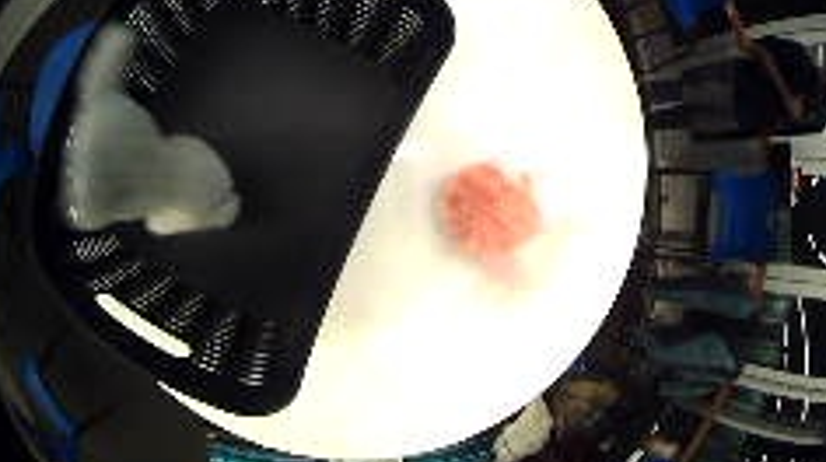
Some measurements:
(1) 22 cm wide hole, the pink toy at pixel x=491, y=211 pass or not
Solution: yes
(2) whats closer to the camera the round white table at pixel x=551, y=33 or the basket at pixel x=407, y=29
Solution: basket
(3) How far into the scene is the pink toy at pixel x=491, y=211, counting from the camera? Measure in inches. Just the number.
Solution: 10.0
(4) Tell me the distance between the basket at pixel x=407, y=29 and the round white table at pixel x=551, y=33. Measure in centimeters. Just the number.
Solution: 32.2
